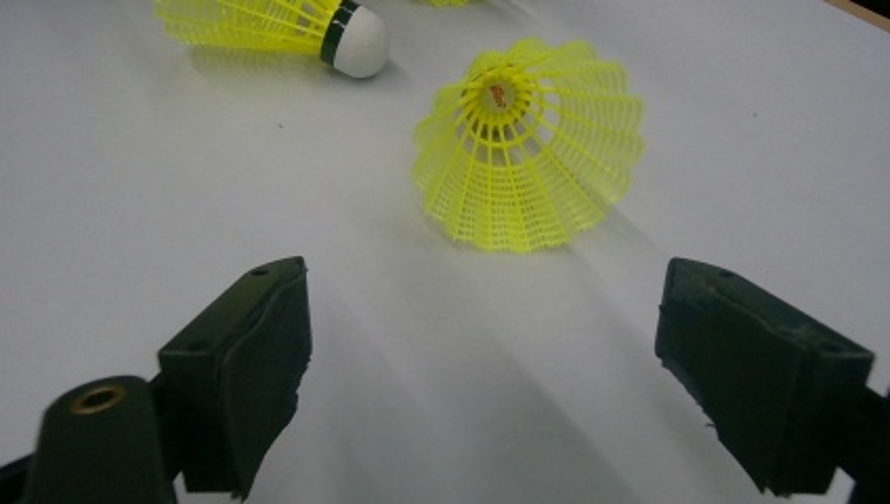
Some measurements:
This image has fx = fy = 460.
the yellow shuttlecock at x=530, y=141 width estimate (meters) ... 0.064
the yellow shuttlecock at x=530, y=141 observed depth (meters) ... 0.169
